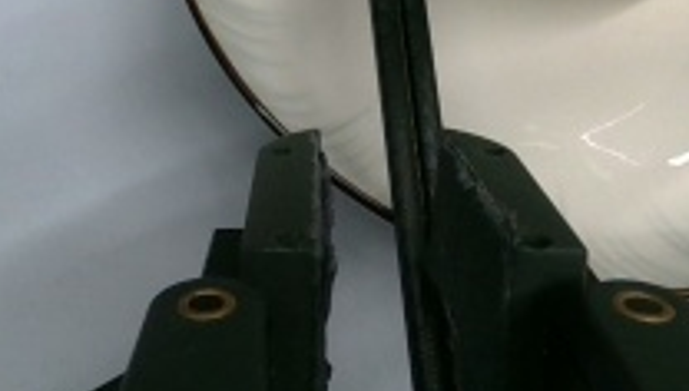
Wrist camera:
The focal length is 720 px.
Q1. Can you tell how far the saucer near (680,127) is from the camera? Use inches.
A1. approximately 6.5 inches

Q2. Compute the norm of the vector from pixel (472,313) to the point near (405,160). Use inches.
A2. approximately 1.3 inches

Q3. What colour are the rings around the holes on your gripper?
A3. Brass or gold

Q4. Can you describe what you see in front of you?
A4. My two dark gripper fingers are in front of a shiny white plate with a dark rim on a pale grey surface, with a long, dark, upright strip between the fingers.

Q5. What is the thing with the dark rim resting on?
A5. A pale grey surface

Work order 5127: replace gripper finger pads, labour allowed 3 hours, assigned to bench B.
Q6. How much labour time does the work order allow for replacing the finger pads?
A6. 3 hours

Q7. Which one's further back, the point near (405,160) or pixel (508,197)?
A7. the point near (405,160)

